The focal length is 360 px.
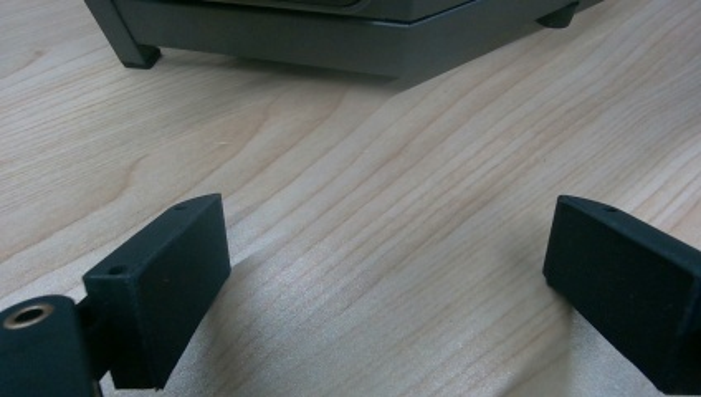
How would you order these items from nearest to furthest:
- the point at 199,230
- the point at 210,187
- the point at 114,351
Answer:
the point at 114,351, the point at 199,230, the point at 210,187

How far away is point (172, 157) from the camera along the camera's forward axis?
169 millimetres

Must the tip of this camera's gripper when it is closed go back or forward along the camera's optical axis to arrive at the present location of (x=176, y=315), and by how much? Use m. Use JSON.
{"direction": "back", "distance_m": 0.037}

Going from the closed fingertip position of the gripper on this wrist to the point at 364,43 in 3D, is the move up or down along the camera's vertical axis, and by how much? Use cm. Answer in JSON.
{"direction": "up", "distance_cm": 8.2}

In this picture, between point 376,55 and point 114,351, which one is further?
point 376,55

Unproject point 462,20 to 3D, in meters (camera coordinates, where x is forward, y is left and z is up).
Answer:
(0.177, -0.055, 0.088)

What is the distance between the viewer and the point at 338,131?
0.586 ft

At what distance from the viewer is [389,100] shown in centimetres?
19.3

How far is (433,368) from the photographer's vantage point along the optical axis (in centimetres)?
11.5

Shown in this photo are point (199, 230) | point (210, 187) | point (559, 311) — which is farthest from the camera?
point (210, 187)

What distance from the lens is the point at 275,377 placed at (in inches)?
4.48

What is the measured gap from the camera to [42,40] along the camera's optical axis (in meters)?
0.229

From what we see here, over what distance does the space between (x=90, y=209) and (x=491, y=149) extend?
7.15 inches

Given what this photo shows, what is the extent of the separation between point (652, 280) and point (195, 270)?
0.323ft

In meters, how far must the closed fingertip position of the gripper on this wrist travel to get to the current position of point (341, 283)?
0.033

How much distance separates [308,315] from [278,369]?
2.0 centimetres

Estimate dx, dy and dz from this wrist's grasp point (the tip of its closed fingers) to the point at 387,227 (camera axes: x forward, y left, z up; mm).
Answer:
(33, -5, -4)

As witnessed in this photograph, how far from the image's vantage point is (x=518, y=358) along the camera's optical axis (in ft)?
0.384

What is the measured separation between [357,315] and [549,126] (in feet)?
0.446

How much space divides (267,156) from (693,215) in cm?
18.5

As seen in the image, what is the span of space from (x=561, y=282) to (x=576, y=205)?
0.023 metres

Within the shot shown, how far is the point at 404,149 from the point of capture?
0.172m

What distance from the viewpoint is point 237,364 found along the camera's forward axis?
11.6 centimetres

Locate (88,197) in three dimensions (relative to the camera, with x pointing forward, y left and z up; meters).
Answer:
(0.155, 0.114, 0.001)

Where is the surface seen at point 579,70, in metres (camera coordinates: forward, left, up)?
(0.208, -0.134, 0.075)

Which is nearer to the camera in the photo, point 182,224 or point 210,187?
point 182,224

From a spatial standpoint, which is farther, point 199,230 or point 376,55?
point 376,55
